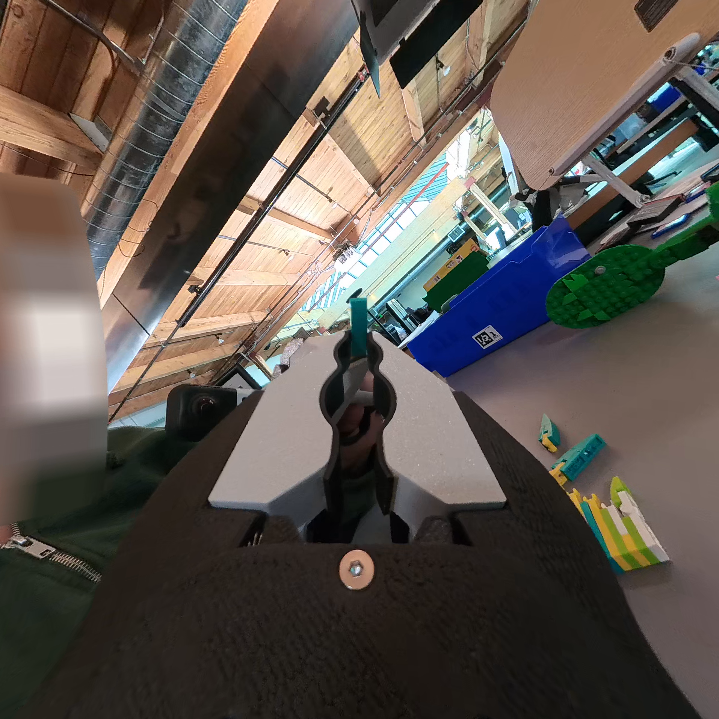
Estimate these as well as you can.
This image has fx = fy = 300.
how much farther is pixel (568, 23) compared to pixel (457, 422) 368 mm
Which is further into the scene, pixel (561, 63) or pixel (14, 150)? pixel (14, 150)
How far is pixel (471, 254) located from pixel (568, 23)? 767 mm
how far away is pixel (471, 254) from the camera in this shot 1202 mm
